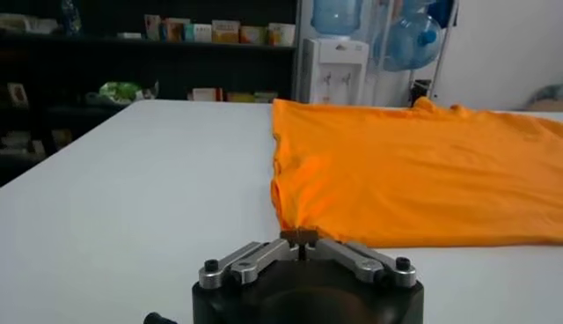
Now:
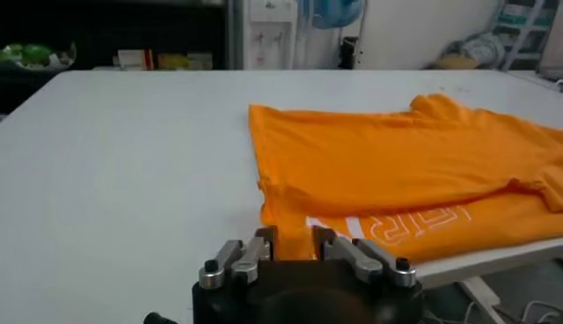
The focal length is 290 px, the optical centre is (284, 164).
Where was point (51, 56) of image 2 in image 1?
[137, 92]
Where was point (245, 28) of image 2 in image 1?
[314, 69]
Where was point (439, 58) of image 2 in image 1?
[527, 104]
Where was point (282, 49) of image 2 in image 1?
[350, 90]
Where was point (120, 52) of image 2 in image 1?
[194, 90]
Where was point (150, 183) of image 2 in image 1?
[203, 227]
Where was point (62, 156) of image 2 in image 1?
[113, 183]
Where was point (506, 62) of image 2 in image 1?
out of view
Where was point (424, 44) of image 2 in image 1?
[509, 88]
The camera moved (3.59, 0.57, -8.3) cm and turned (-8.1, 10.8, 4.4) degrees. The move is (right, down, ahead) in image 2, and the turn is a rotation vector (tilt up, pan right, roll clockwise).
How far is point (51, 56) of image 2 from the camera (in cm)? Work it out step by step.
Match in image 1: (137, 92)
Lens distortion: small
Corrected for the turn = (137, 92) rotated by (8.1, -10.8, -4.4) degrees = (42, 50)
Shift in x = 42 − 51 = -9 px, too small to triangulate
Depth by eye ≈ 141.1 cm
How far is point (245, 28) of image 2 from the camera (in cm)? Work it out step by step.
Match in image 1: (314, 69)
Lens distortion: small
Corrected for the turn = (314, 69) rotated by (8.1, -10.8, -4.4) degrees = (250, 21)
Shift in y = 21 − 28 = -7 px, too small to triangulate
Depth by eye ≈ 148.9 cm
